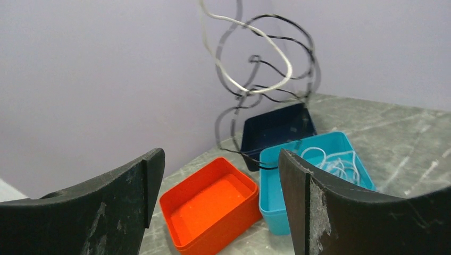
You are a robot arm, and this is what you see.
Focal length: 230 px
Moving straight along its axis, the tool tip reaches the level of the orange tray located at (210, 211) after 4 inches.
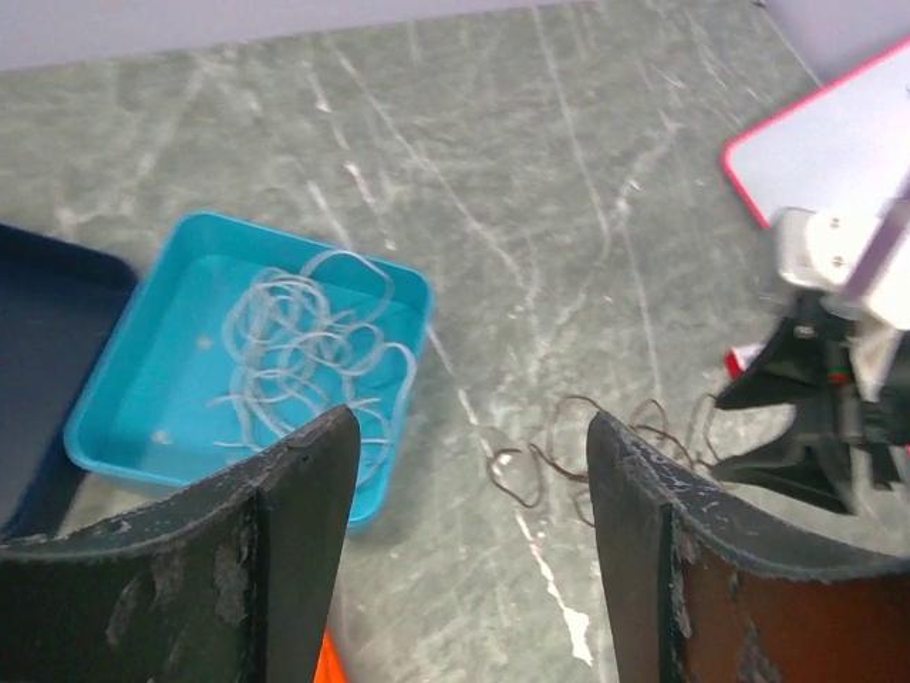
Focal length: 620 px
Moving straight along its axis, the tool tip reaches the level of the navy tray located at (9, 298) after 8 inches.
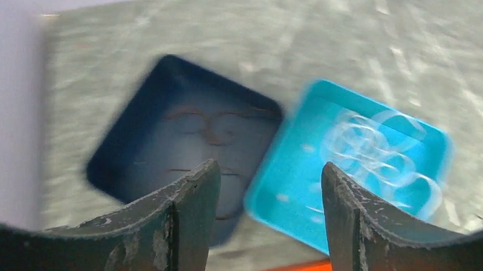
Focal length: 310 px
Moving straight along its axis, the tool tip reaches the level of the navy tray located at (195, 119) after 8 inches.
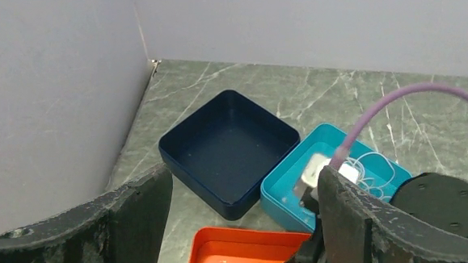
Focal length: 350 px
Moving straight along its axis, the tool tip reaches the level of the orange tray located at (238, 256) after 4 inches.
